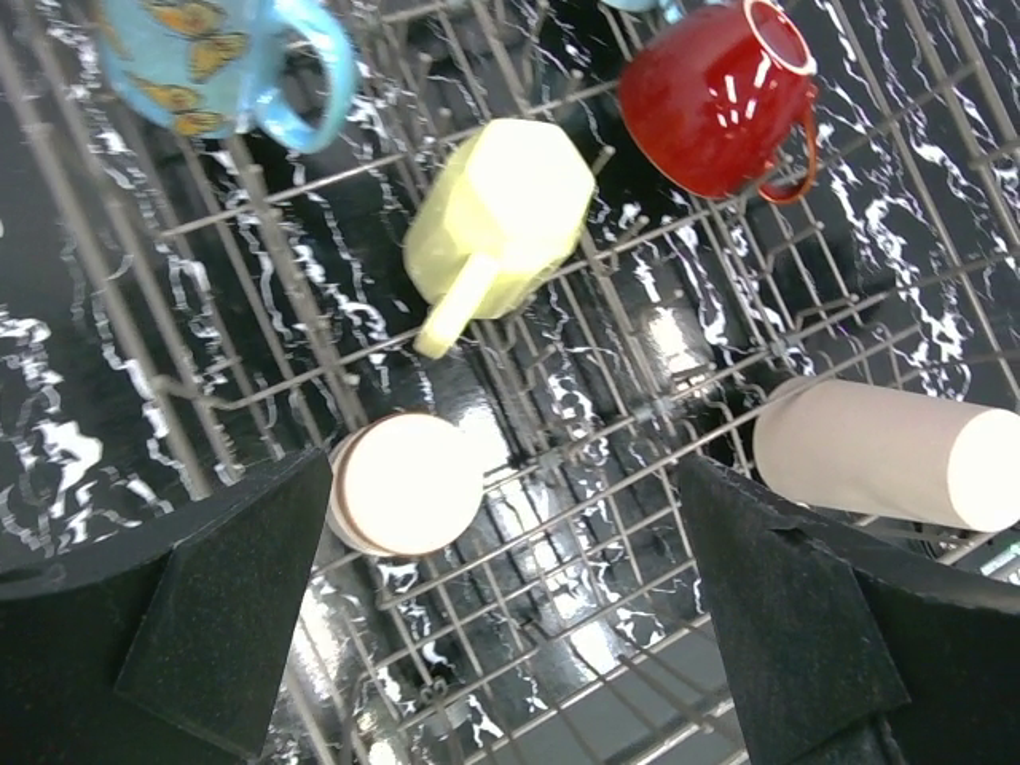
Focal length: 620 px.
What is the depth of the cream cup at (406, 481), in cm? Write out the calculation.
True span ≈ 6.6 cm
Edges: (406, 413), (406, 557)
Span in pixels = 557 - 413 = 144 px
Distance from the camera = focal length · true span / span in pixels = 620 · 6.6 / 144 = 28.4 cm
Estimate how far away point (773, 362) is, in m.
0.477
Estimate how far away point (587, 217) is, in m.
0.457
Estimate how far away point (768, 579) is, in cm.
10.1
